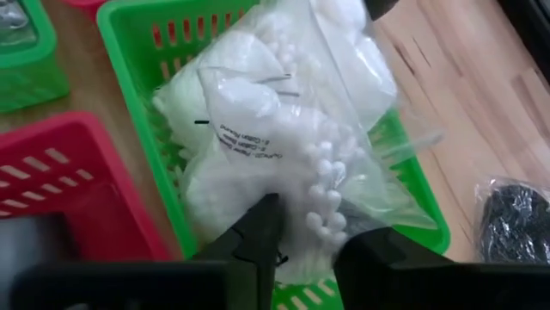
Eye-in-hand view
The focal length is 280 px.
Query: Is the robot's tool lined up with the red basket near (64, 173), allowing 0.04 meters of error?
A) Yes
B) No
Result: B) No
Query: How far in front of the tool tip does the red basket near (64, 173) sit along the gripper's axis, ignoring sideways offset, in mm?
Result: 15 millimeters
